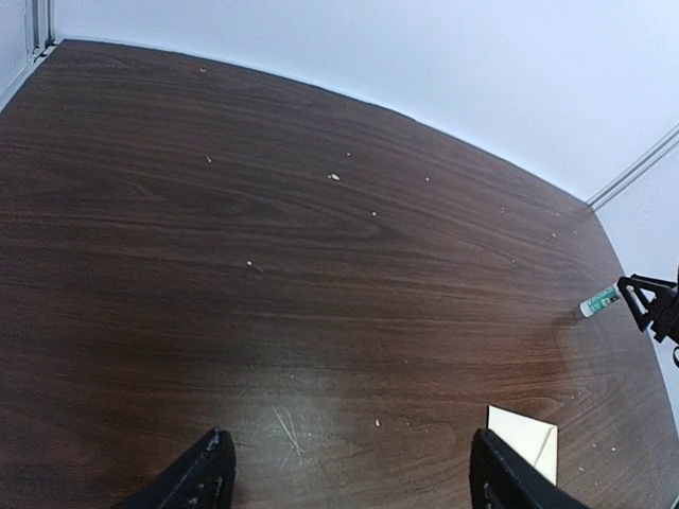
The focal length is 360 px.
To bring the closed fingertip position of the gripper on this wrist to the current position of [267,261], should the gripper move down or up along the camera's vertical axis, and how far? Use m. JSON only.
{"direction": "up", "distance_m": 0.056}

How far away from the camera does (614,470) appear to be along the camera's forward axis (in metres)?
0.33

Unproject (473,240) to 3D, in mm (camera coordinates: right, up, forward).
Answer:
(151, 30, 414)

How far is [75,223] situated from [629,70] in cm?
84.2

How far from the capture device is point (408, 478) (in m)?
0.23

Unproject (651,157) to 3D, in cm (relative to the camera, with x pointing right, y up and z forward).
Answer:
(75.1, 26.7, 63.9)

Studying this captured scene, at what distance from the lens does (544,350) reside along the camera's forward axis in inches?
14.75

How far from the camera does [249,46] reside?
1.309ft

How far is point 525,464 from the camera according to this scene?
0.225 feet

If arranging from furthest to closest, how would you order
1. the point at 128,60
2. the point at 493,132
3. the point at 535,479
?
the point at 493,132 → the point at 128,60 → the point at 535,479

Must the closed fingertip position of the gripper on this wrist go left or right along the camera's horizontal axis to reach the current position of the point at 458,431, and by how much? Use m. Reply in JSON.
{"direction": "right", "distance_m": 0.091}

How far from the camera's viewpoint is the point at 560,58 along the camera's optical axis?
0.45 meters

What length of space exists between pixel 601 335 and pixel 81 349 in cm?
63.9

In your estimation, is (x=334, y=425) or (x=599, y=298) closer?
(x=334, y=425)

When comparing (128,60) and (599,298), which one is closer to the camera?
(128,60)

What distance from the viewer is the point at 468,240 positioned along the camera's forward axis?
40.8 centimetres

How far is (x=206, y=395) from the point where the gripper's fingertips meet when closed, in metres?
0.14

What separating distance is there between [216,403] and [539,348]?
35.0 centimetres

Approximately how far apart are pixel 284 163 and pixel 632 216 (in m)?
0.86

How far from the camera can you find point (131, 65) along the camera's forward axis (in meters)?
0.31

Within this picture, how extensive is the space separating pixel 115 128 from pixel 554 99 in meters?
0.66

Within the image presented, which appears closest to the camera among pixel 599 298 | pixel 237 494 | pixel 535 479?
pixel 535 479

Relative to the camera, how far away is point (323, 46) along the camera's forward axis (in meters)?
0.42

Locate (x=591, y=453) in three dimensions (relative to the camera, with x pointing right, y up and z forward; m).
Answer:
(0.297, -0.230, 0.327)

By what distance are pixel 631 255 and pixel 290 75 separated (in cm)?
86.1

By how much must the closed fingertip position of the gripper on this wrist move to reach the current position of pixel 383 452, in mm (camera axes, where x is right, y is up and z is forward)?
(24, -82, 140)
